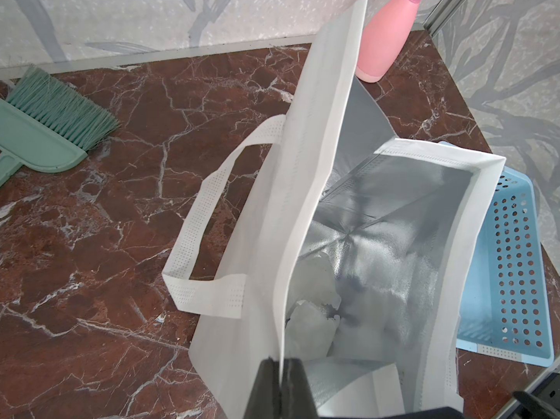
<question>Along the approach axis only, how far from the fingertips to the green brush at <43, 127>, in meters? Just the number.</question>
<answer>0.297</answer>
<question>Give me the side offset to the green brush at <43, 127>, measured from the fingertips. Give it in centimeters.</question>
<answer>left by 31.2</answer>
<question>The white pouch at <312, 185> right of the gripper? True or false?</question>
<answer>True</answer>
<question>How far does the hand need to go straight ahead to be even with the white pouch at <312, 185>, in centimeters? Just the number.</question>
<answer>4.1</answer>
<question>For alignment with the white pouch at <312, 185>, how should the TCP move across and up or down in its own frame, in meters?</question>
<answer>right by 0.013; up by 0.053</answer>
